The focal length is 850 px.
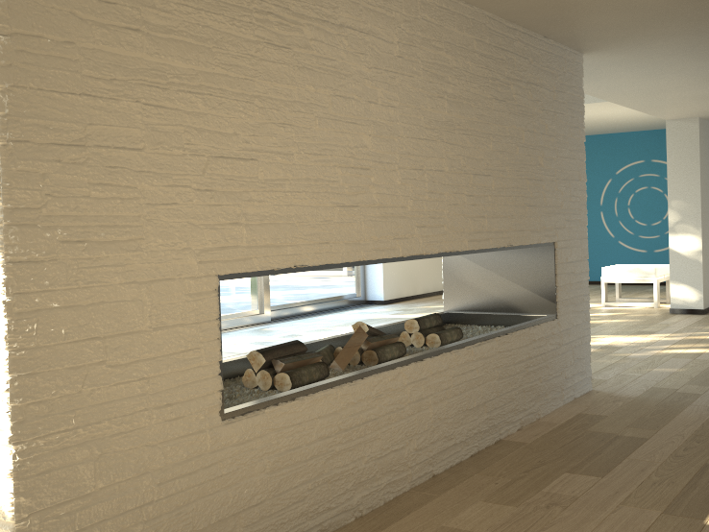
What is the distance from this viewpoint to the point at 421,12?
10.9 feet

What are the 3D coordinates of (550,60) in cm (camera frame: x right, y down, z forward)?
(104, -109, 444)

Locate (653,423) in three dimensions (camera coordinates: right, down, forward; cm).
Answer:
(145, 76, 411)

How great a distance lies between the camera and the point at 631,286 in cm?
1194

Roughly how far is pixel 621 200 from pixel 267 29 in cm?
1045

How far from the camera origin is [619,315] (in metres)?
8.57

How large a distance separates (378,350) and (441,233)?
552mm

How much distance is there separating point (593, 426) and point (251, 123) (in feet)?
8.08

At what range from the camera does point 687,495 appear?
121 inches

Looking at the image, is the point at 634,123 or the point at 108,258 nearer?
the point at 108,258

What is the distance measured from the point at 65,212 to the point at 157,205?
0.28 m

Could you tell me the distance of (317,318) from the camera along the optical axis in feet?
30.4

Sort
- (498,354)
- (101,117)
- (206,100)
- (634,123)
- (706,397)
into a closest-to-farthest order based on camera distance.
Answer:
(101,117) → (206,100) → (498,354) → (706,397) → (634,123)

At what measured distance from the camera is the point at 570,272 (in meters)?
4.66

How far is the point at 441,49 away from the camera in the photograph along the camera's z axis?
344cm

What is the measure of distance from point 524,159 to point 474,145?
563 mm

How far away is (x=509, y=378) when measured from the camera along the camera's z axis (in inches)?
158

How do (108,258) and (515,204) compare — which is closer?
(108,258)

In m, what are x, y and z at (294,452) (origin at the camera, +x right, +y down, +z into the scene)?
(-0.19, 0.58, 2.66)

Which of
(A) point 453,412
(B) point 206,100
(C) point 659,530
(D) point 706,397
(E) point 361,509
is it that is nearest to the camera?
(B) point 206,100

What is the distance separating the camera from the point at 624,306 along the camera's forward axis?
9.35 metres

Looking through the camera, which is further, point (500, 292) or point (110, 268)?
point (500, 292)

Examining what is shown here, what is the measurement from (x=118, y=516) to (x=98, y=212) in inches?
29.1
